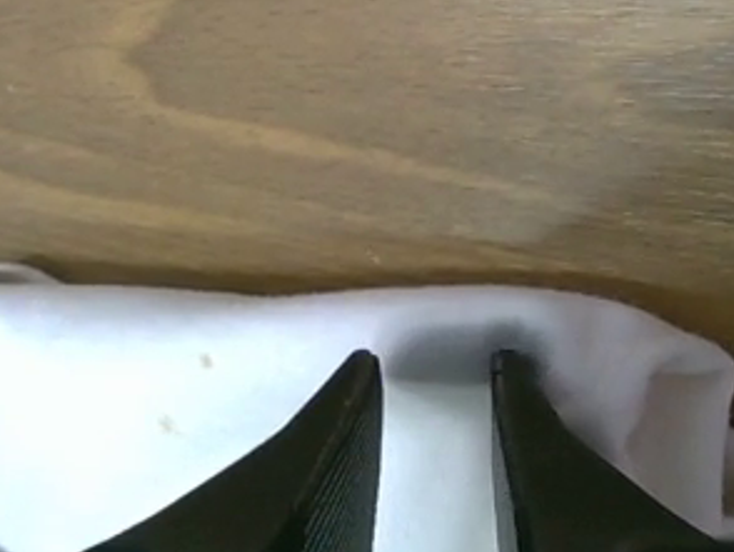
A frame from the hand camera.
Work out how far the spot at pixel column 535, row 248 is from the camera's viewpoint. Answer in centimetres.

Around 15.1cm

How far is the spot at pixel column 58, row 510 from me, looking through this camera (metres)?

Around 0.233m

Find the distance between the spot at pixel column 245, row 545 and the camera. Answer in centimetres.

Around 7.9cm

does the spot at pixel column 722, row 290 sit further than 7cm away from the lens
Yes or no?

Yes

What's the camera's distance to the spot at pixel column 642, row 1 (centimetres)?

Around 12.6cm

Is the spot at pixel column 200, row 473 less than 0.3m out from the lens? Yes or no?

Yes

